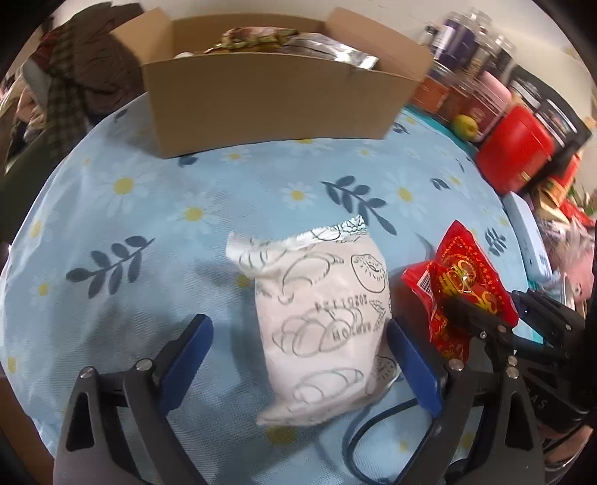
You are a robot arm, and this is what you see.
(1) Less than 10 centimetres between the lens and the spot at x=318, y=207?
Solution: No.
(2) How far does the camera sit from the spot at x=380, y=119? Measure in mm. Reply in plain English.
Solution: The distance from the camera to the spot at x=380, y=119 is 190 millimetres.
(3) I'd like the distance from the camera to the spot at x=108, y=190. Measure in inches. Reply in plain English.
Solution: The depth of the spot at x=108, y=190 is 4.8 inches.
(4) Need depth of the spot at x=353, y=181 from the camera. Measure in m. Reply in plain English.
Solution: In camera coordinates, the spot at x=353, y=181 has a depth of 0.180 metres.
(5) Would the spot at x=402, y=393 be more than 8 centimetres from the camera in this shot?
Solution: Yes.
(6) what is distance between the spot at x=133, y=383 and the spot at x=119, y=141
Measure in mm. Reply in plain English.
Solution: In the real scene, the spot at x=133, y=383 and the spot at x=119, y=141 are separated by 200 millimetres, point to point.
